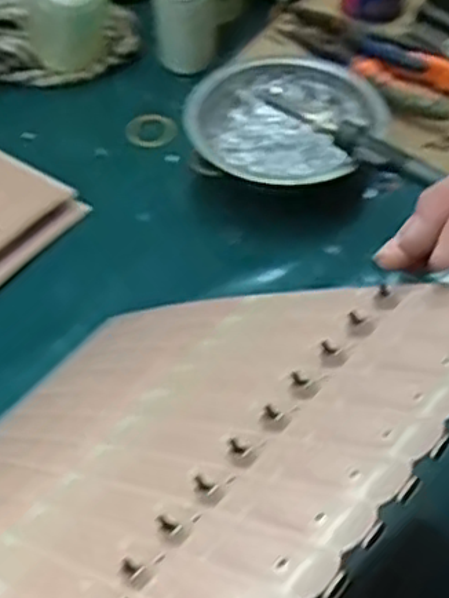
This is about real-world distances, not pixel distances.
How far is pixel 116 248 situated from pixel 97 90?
167 mm

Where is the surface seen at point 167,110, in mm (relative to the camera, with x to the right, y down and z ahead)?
(-42, -136, 606)

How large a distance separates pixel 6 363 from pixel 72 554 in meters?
0.23

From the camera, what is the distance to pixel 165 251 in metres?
0.52

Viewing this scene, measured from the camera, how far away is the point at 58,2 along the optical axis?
0.59 metres

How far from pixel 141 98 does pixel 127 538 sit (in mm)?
432

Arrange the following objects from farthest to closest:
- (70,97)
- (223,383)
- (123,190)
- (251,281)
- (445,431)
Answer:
(70,97) > (123,190) > (251,281) > (223,383) > (445,431)

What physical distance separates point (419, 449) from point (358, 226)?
1.102 feet

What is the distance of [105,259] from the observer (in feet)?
1.70

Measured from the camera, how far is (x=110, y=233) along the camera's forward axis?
535mm

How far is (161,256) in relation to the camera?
52.1cm

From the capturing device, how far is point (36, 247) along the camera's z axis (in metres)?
0.52

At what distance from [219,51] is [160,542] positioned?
479mm

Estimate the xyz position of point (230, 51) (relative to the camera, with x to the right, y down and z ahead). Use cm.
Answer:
(0.4, -19.1, 65.4)

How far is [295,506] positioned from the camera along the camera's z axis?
0.741ft

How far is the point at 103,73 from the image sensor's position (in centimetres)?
63.7

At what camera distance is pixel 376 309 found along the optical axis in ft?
0.99

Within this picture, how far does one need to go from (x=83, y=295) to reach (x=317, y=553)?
323 mm

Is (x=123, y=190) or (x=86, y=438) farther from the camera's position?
(x=123, y=190)

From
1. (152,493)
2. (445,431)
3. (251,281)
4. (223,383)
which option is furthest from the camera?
(251,281)

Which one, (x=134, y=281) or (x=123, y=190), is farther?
(x=123, y=190)

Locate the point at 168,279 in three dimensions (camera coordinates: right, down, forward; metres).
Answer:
(-0.035, -0.012, 0.507)

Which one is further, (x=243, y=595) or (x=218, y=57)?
(x=218, y=57)
